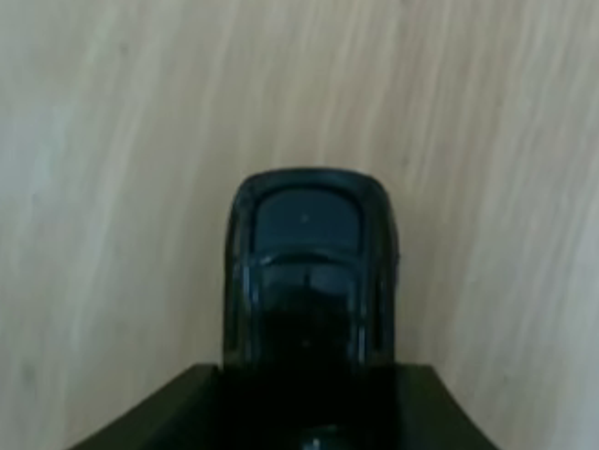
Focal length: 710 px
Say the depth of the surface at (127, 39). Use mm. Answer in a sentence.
The depth is 137 millimeters.
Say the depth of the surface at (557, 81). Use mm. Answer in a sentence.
The depth is 132 millimeters.
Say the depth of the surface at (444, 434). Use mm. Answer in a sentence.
The depth is 89 millimeters.
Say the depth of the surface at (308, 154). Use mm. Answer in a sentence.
The depth is 134 millimeters.
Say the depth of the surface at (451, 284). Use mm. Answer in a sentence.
The depth is 132 millimeters.
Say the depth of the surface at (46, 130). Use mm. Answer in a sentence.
The depth is 138 millimeters.
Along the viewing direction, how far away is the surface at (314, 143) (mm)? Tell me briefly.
Approximately 134 millimeters.
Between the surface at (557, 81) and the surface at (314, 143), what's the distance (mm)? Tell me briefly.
49 millimeters
